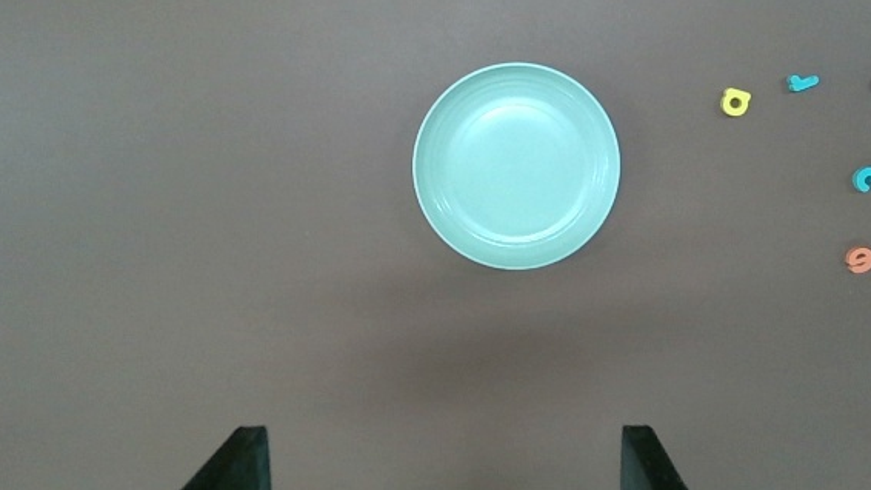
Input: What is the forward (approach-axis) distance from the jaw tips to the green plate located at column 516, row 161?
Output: Estimated 0.431 meters.
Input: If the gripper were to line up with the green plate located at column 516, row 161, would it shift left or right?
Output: Right for the green plate located at column 516, row 161.
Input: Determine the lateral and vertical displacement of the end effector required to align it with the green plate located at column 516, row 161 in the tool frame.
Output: Shift 0.040 meters to the right and 0.076 meters up.
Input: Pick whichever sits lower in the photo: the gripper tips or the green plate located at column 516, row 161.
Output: The gripper tips are lower in the photo.
